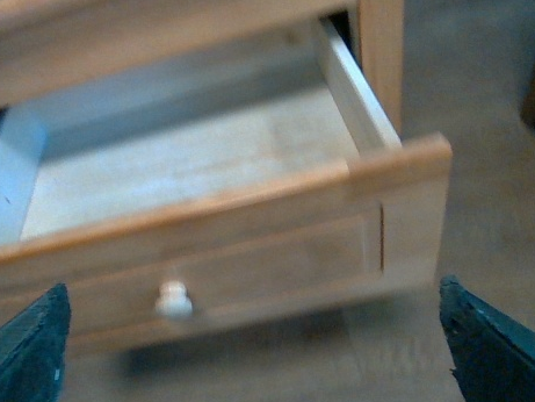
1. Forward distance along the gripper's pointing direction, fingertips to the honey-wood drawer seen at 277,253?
The axial distance from the jaws to the honey-wood drawer seen at 277,253 is 16.6 cm.
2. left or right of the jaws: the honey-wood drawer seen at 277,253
The lateral correction needed for the honey-wood drawer seen at 277,253 is to the right.
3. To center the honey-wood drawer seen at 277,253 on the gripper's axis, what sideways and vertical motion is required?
The alignment correction needed for the honey-wood drawer seen at 277,253 in gripper coordinates is 3.7 cm to the right and 11.7 cm down.
